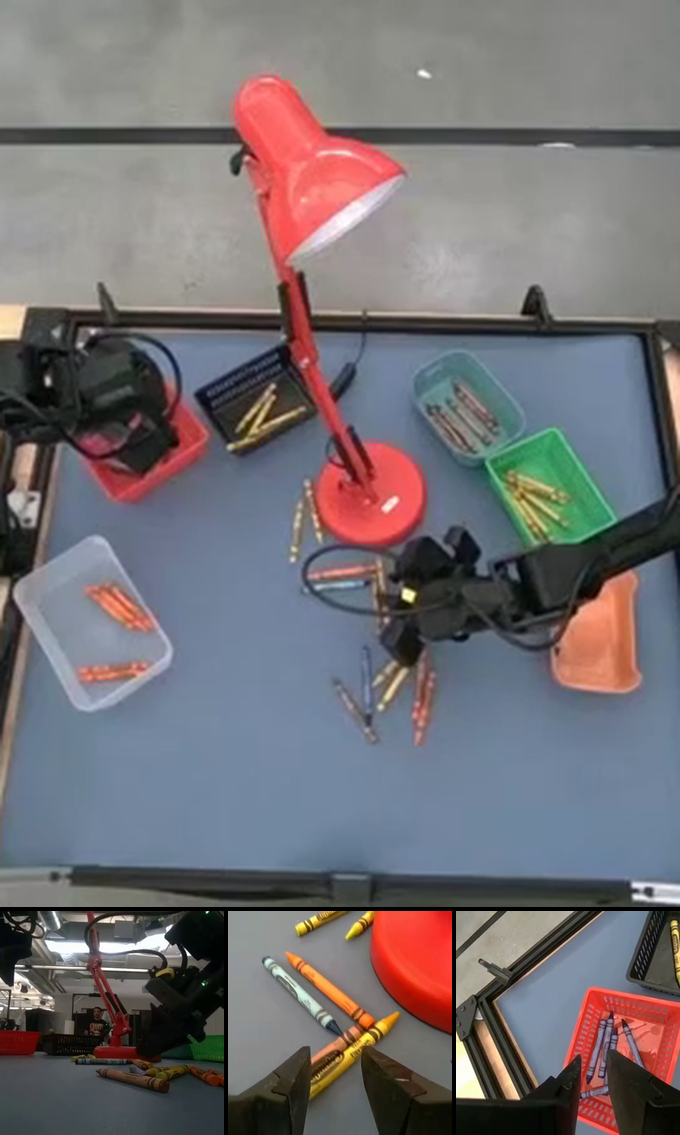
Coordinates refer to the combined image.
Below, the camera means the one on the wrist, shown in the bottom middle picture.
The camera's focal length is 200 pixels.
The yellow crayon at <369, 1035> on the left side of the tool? no
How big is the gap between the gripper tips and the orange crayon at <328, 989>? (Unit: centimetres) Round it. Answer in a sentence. The orange crayon at <328, 989> is located 5 cm from the end effector's fingertips.
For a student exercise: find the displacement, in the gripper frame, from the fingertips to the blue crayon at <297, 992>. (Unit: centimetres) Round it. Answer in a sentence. To bring the fingertips to the blue crayon at <297, 992>, the gripper must move 3 cm left, 3 cm up and 5 cm forward.
